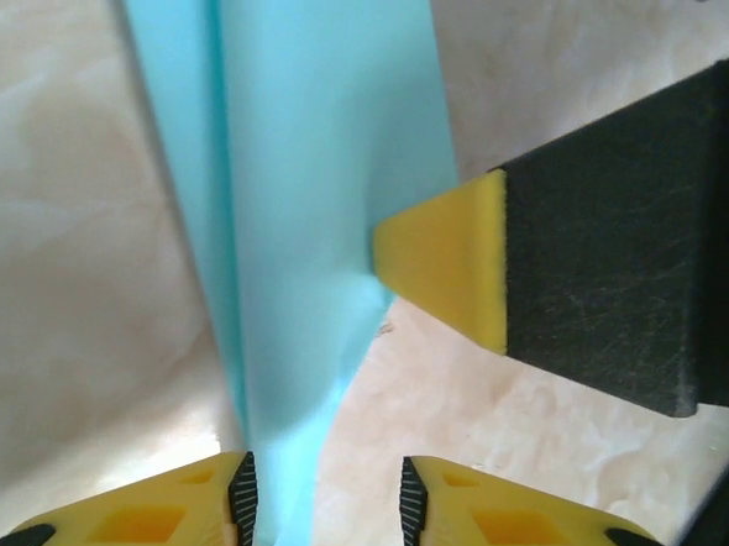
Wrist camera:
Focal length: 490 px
side offset from the gripper to the paper @ (302, 117)	0.7 centimetres to the left
depth of the paper @ (302, 117)	11.2 centimetres
the paper @ (302, 117) vertical alignment error from the gripper's centerline, hand camera	6.1 centimetres up
